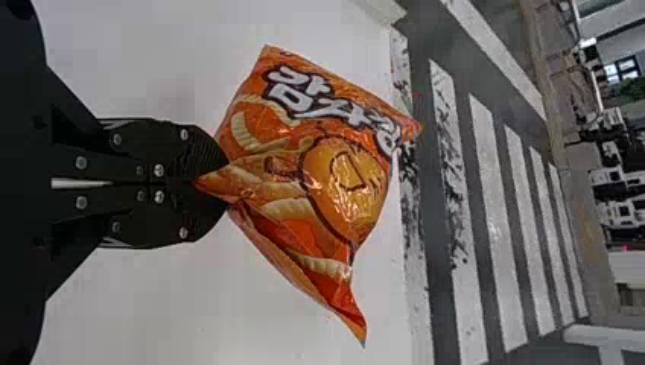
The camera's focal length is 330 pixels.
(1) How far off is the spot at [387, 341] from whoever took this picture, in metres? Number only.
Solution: 0.46
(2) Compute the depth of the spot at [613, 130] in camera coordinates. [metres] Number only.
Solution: 6.84
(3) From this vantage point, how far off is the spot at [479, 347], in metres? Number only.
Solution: 2.24
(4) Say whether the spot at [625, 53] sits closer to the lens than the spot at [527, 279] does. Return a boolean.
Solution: False
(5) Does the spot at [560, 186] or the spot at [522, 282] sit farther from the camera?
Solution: spot at [560, 186]
